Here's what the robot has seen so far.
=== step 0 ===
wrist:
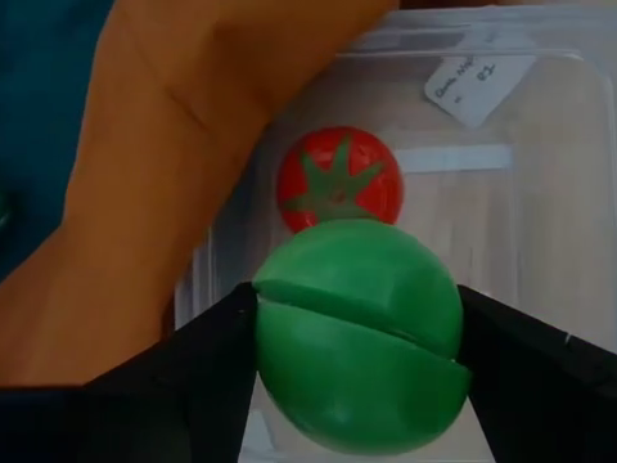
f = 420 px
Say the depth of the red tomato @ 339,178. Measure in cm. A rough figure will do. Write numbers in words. sixteen centimetres
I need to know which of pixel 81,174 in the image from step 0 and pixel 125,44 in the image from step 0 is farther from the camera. pixel 81,174 in the image from step 0
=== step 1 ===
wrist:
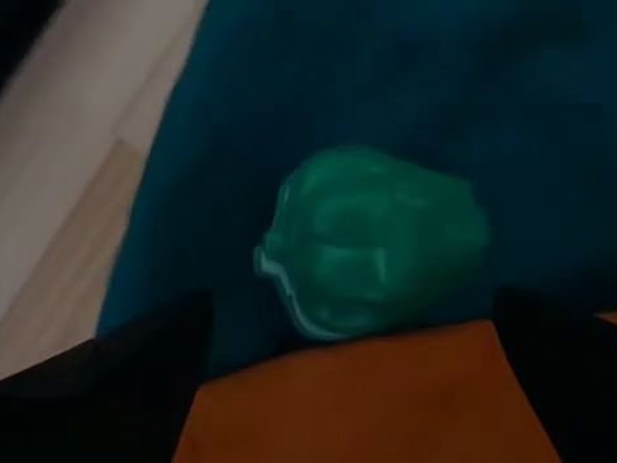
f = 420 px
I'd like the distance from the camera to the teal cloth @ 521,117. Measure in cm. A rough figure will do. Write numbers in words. twelve centimetres
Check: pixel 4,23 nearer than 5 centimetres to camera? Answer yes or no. no
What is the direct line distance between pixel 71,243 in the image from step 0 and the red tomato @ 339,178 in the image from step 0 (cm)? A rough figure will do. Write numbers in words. fourteen centimetres
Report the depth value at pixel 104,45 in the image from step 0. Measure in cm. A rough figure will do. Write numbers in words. seventeen centimetres
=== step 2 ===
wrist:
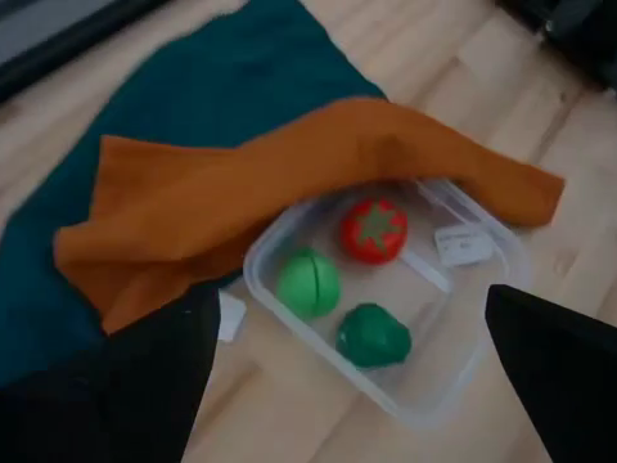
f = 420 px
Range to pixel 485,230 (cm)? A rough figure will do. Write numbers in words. thirty-four centimetres
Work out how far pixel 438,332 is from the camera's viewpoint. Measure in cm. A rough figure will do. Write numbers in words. thirty-six centimetres
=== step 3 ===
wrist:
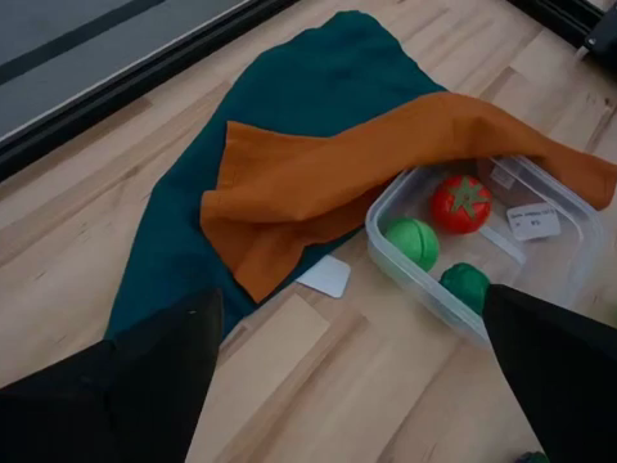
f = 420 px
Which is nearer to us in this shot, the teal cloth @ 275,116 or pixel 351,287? pixel 351,287
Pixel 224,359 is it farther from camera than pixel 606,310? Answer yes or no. no
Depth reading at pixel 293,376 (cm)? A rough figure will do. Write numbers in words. thirty-four centimetres
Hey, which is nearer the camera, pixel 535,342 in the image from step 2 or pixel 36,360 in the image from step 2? pixel 535,342 in the image from step 2
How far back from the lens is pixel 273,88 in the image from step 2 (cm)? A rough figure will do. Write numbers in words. forty-one centimetres
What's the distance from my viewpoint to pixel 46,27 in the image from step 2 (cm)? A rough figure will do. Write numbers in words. thirty-nine centimetres
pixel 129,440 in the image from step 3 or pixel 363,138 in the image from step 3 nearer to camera pixel 129,440 in the image from step 3
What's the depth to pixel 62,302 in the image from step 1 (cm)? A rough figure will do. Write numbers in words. fourteen centimetres
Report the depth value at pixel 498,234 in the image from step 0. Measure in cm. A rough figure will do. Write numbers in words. twenty-one centimetres
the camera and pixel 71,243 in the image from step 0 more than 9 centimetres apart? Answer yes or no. yes
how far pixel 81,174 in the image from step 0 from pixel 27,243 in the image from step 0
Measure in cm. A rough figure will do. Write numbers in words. six centimetres
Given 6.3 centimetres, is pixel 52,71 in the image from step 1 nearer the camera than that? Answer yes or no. no
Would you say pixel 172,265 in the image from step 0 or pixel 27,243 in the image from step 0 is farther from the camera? pixel 27,243 in the image from step 0
